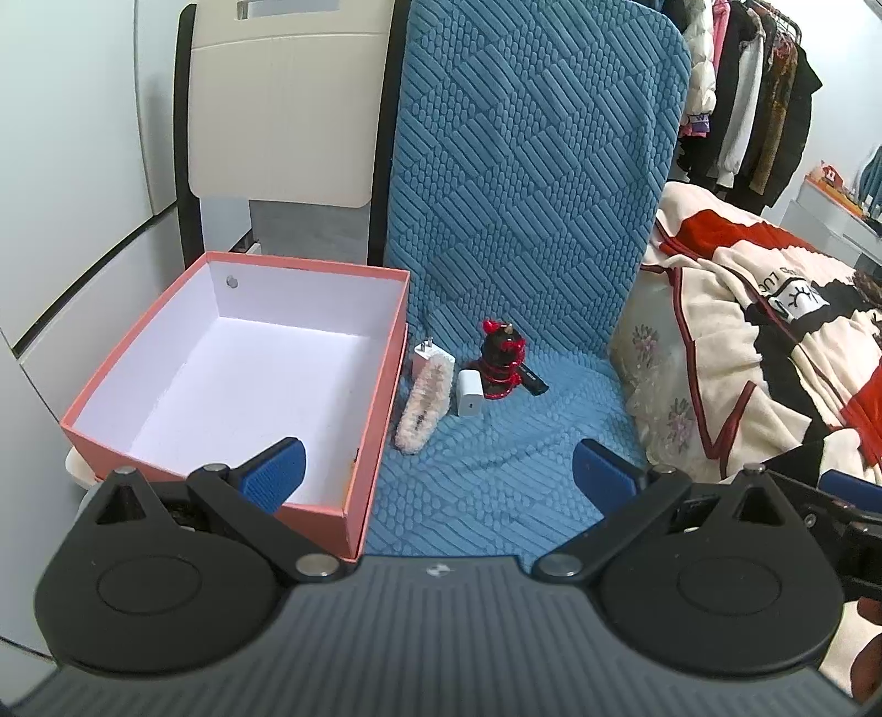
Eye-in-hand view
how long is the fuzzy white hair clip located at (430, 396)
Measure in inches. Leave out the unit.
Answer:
4.6
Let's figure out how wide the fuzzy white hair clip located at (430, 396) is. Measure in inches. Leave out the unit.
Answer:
1.8
